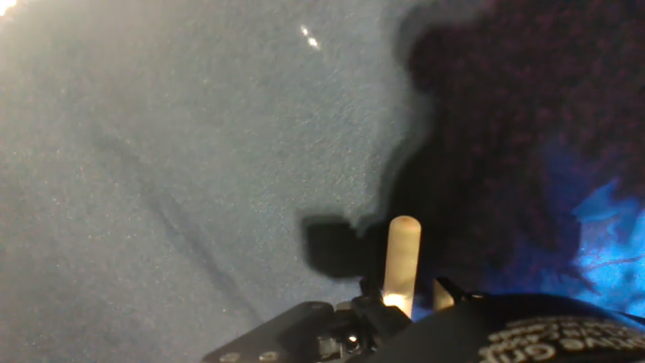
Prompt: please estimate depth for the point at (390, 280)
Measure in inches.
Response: 9.1in

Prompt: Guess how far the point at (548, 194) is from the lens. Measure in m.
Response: 0.218m

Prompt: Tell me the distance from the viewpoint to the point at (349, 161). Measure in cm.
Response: 21.9cm

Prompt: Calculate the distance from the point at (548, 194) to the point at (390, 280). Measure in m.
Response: 0.087m

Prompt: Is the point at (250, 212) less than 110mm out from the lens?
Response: no

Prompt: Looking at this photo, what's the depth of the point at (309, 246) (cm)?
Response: 23.4cm

